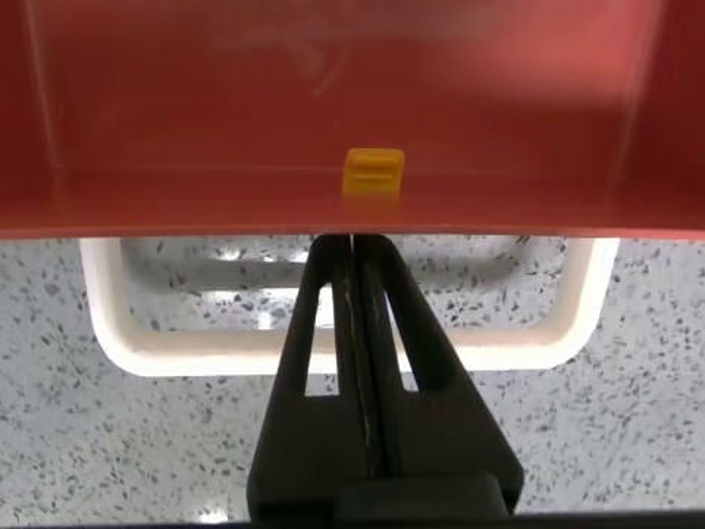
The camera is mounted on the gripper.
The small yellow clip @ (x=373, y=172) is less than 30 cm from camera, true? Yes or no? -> Yes.
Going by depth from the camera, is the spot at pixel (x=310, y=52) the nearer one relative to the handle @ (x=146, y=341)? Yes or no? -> Yes.
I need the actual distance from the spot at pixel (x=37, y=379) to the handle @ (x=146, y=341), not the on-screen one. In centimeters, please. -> It's about 4.7 cm.
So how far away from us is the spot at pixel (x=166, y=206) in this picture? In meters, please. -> Depth: 0.109 m.
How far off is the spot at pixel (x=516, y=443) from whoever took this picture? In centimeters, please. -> Approximately 21.5 cm.
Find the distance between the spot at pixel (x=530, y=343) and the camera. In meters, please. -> I'd say 0.184 m.
